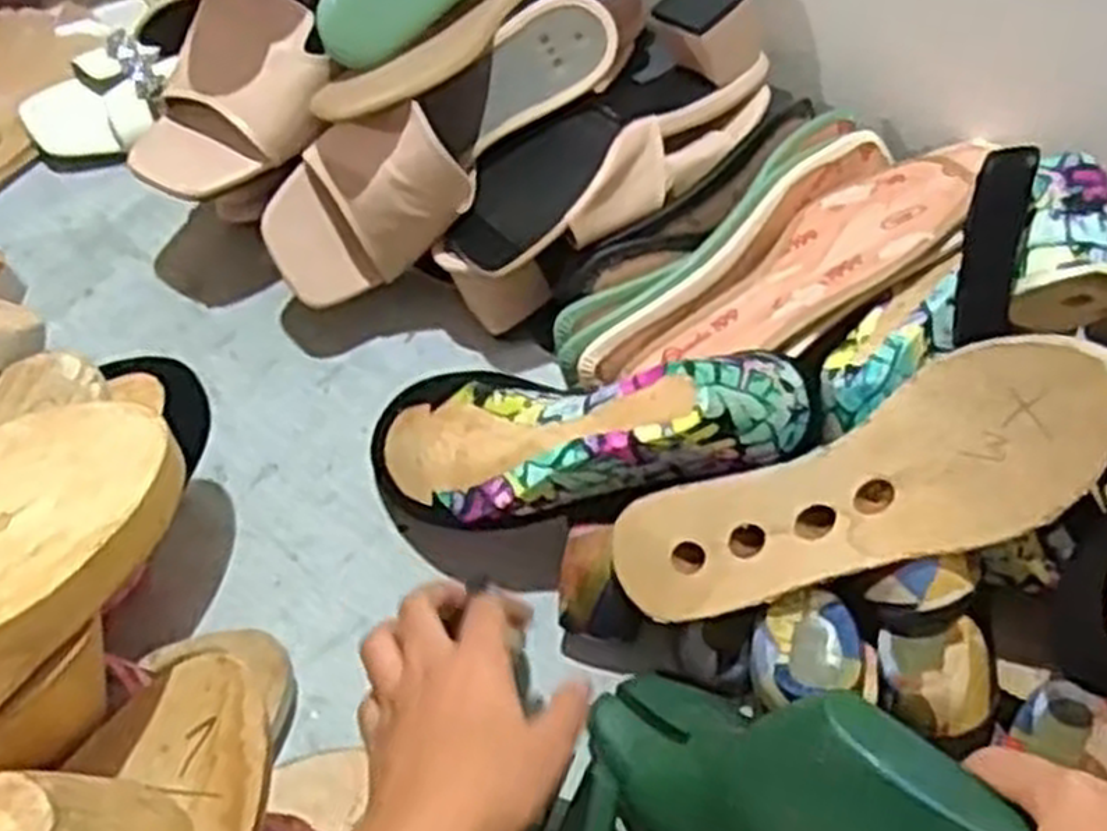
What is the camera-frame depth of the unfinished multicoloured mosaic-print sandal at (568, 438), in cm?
56.0
